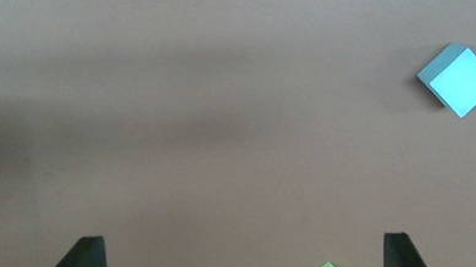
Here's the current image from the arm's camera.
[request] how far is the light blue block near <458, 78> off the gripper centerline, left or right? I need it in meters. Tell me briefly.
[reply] Estimate: 0.224 m to the right.
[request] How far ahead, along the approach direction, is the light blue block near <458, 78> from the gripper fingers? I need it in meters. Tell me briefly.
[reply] Around 0.383 m to go.
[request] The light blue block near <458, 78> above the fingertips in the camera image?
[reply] Yes.
